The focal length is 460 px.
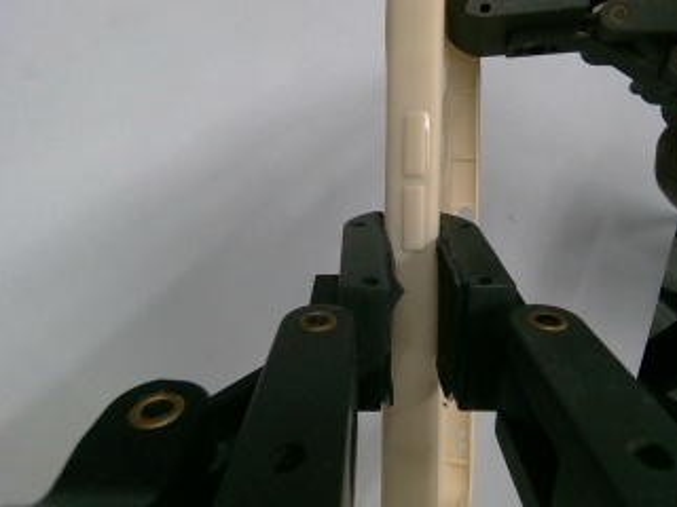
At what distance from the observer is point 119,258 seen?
0.679 ft

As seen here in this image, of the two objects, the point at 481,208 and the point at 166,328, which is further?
the point at 481,208

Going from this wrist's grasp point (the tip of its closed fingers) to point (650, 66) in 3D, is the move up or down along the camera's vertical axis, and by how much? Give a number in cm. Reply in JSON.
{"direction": "up", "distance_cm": 6.1}

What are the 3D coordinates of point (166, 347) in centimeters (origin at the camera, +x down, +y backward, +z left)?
(3.9, -19.7, 7.1)

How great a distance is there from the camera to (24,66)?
23.2 cm

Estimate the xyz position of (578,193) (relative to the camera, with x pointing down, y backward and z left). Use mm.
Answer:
(-45, -327, -179)

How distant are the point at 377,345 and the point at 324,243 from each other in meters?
0.162

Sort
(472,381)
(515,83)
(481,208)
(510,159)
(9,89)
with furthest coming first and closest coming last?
(515,83), (510,159), (481,208), (9,89), (472,381)

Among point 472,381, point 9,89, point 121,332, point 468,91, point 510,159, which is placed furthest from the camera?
point 510,159

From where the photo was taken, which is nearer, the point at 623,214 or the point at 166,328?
the point at 166,328

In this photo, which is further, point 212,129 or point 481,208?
point 481,208

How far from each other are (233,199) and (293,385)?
186 mm

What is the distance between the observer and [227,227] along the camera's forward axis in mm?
229

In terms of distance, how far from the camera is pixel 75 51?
24.4 centimetres

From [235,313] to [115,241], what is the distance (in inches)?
2.39

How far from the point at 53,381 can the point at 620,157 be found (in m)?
0.411

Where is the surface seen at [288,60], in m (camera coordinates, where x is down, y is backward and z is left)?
(-0.121, -0.290, 0.030)

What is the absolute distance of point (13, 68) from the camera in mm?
230

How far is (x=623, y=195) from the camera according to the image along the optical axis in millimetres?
344

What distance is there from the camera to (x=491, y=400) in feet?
0.276

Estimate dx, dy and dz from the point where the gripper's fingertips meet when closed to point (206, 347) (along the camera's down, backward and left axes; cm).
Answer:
(3.3, -9.0, 7.6)

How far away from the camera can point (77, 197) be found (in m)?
0.213

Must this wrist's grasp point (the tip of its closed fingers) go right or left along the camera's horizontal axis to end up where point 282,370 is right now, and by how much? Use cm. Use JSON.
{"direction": "left", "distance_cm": 2.7}

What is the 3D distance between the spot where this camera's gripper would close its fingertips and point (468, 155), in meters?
0.070

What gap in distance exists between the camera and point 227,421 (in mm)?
69

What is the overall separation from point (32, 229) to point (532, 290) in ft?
0.845

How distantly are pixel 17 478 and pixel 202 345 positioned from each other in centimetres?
7.3
